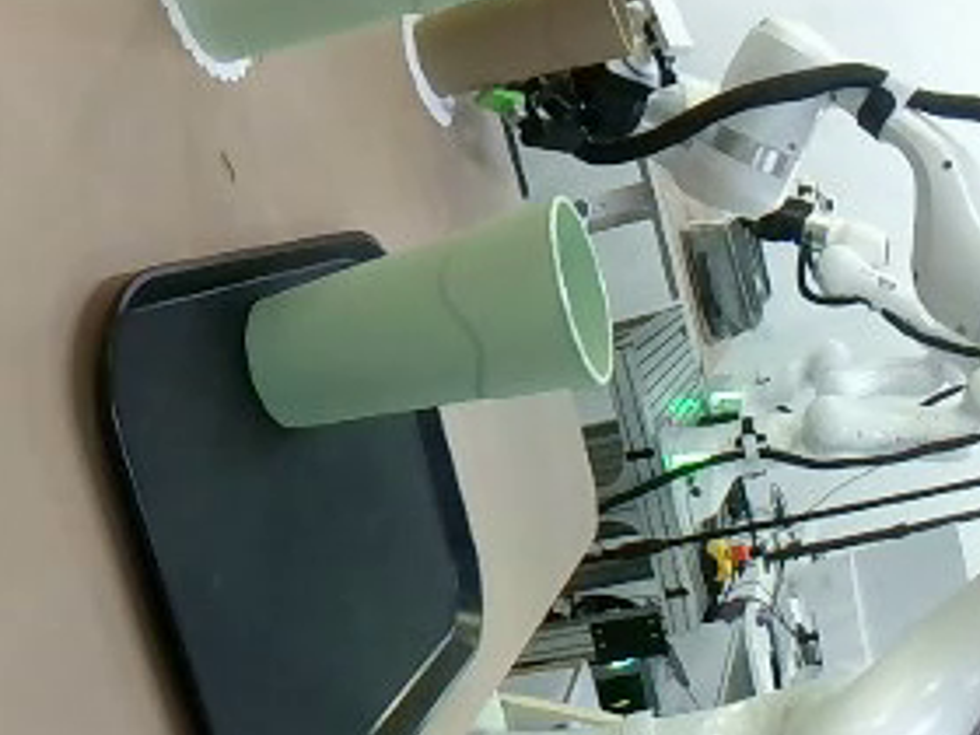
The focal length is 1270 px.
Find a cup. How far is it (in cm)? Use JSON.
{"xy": [495, 313], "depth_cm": 53.5}
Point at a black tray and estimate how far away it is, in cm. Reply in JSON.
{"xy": [309, 558], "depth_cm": 61.2}
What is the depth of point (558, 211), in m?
0.545
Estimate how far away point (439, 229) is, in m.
0.902
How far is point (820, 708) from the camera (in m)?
0.963
